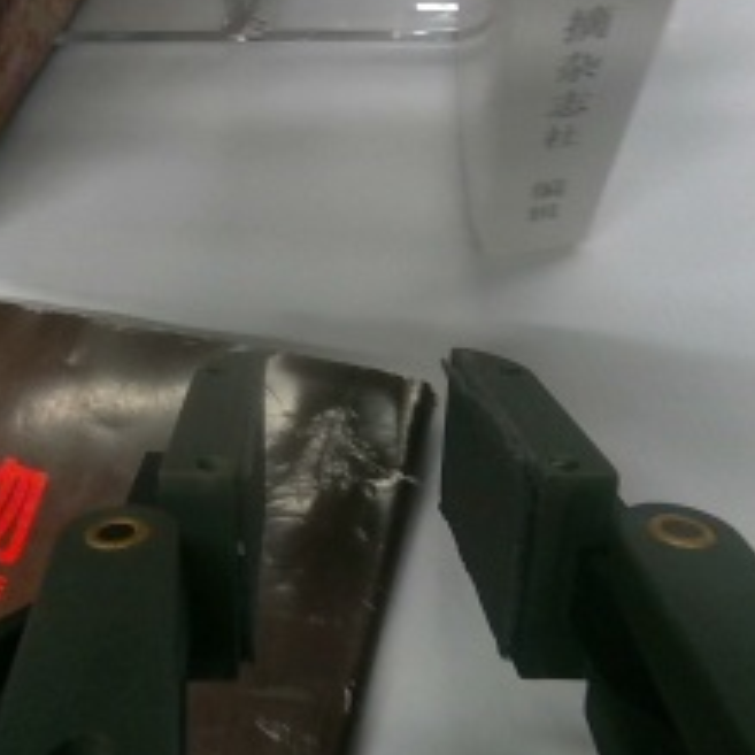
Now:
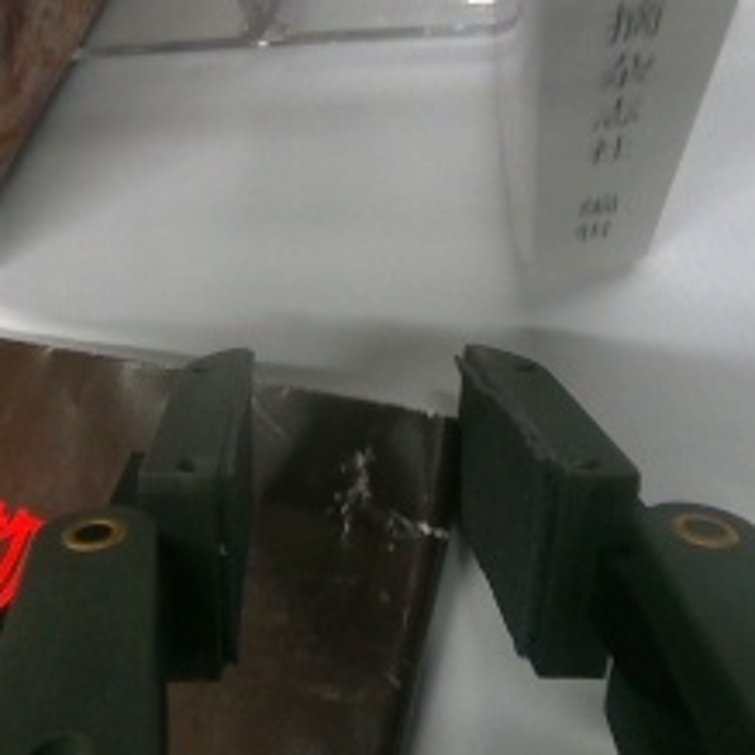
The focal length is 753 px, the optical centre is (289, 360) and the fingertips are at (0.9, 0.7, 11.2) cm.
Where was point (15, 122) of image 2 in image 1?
out of view
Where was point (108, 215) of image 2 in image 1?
[89, 191]
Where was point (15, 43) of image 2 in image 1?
[3, 23]
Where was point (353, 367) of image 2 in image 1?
[328, 334]
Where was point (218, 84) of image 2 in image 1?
[195, 74]
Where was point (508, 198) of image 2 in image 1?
[465, 186]
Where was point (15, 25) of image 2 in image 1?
[4, 6]
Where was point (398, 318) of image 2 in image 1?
[365, 295]
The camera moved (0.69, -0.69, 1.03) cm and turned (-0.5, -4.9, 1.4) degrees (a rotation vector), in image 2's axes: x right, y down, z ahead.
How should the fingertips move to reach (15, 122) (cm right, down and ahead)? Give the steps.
Same point in image 1: out of view, so can't triangulate
Depth by eye ≈ 15.5 cm
Right of the camera = (x − centre x) × depth ÷ focal length = (15 − 289) × 15.5 ÷ 753 = -5.6 cm
Down from the camera = (y − centre y) × depth ÷ focal length = (122 − 360) × 15.5 ÷ 753 = -4.9 cm
Offset = (right, down, depth) − fingertips = (-5.6, -4.9, 15.5) − (0.9, 0.7, 11.2) = (-6.5, -5.6, 4.3) cm
Would closing now pinch that exact spot? no
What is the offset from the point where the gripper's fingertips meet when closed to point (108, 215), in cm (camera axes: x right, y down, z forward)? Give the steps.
Same point in image 1: (89, 191)
Lens distortion: small
With the camera's turn undone = (89, 191) rotated by (0.5, 4.9, -1.4) degrees = (152, 191)
Shift in x = 152 − 108 = 44 px
Pixels from centre = 152 − 289 = -137 px
Depth = (focal length × move right − pixels from centre × move ahead) ÷ shift = (753 × 0.69 − (-137) × 1.03) ÷ 44 = (519.57 − (-141.11)) ÷ 44 = 660.68 ÷ 44 = 15.0 cm
Right of the camera = (x − centre x) × depth ÷ focal length = (108 − 289) × 15.0 ÷ 753 = -3.6 cm
Down from the camera = (y − centre y) × depth ÷ focal length = (215 − 360) × 15.0 ÷ 753 = -2.9 cm
Offset = (right, down, depth) − fingertips = (-3.6, -2.9, 15.0) − (0.9, 0.7, 11.2) = (-4.5, -3.6, 3.8) cm
Would closing now pinch that exact spot? no
